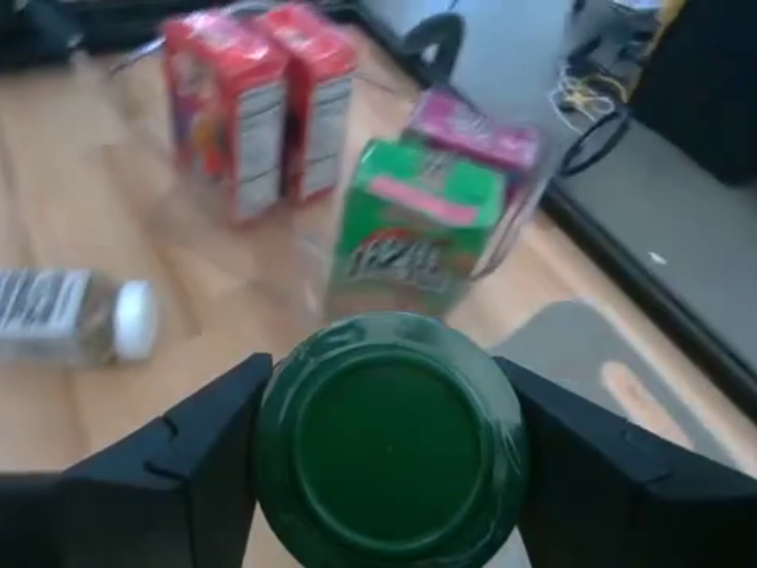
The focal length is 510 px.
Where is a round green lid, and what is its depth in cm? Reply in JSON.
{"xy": [388, 434], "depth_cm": 8.0}
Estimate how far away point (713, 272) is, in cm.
171.7
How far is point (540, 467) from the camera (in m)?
0.081
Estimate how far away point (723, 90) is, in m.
1.914
